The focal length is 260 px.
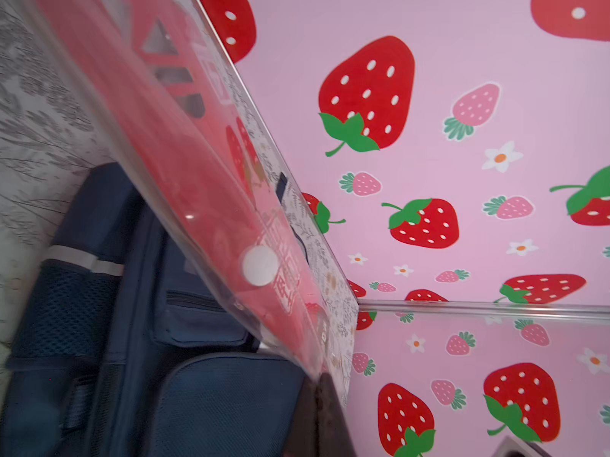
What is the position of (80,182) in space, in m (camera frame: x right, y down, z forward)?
(-0.205, -0.038, 0.247)

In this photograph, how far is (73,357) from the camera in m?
0.190

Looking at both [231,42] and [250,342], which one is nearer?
[250,342]

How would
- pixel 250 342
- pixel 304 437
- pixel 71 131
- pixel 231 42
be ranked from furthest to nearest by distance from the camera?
pixel 231 42 > pixel 250 342 > pixel 71 131 > pixel 304 437

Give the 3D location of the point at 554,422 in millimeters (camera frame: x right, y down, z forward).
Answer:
(632, 459, 591)

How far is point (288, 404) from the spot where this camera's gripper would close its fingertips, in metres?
0.286

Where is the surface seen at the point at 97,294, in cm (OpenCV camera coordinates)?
(-16.5, 5.0, 21.2)

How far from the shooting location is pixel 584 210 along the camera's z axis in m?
0.497

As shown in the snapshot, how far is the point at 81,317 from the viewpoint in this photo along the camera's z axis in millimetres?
199

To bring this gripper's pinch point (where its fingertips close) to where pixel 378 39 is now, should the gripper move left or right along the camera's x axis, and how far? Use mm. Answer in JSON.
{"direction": "right", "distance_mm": 109}

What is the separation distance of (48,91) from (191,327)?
0.745ft

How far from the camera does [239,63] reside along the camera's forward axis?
473 millimetres

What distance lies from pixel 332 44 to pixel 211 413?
485 millimetres

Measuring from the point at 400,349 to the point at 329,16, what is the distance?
88.6 centimetres

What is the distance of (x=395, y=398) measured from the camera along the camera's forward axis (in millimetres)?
775

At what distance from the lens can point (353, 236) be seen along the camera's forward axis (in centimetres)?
73.8

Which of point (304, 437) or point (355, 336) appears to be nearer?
point (304, 437)

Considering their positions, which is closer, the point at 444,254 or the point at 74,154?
the point at 74,154

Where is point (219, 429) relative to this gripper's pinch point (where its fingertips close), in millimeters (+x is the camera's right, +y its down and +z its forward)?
(-81, 116, 138)

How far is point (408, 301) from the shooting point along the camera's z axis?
3.026 ft

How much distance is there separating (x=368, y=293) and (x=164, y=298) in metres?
0.827

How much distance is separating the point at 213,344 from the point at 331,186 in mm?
446

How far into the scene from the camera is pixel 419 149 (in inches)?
19.70

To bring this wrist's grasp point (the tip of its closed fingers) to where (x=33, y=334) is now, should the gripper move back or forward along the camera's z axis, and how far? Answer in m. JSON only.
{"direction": "forward", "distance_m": 0.088}

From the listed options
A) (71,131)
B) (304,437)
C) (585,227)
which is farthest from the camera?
(585,227)

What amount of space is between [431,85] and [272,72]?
10.77 inches

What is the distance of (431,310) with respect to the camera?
2.891 feet
